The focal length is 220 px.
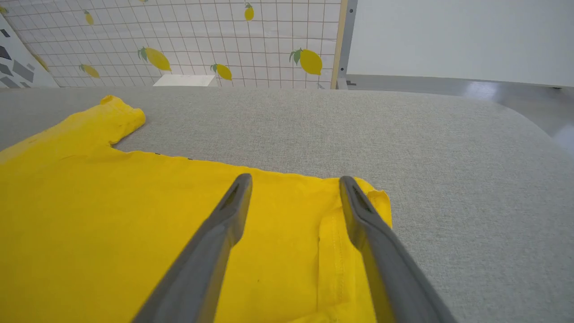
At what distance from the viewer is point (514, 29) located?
79.9cm

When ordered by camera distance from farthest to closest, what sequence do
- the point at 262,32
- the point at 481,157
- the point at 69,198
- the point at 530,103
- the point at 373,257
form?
the point at 530,103 → the point at 262,32 → the point at 481,157 → the point at 69,198 → the point at 373,257

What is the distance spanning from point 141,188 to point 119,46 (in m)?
0.92

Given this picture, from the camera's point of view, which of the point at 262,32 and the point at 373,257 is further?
the point at 262,32

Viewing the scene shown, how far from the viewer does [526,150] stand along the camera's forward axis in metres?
0.27

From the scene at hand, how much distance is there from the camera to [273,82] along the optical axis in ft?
2.84

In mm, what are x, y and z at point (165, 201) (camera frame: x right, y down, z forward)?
(-114, 38, 206)

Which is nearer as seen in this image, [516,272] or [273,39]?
[516,272]

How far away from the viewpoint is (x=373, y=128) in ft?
0.94

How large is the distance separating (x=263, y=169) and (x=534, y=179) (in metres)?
0.30

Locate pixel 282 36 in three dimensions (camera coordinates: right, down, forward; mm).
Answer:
(-16, -421, 741)

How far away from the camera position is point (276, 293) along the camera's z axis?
0.16m

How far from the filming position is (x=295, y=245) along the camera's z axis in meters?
0.18

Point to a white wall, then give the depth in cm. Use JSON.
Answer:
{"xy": [448, 36], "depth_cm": 84.8}

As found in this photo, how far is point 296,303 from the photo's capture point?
0.15 metres

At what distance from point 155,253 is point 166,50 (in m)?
0.88

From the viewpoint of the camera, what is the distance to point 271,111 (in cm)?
31.6

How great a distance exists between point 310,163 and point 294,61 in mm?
665
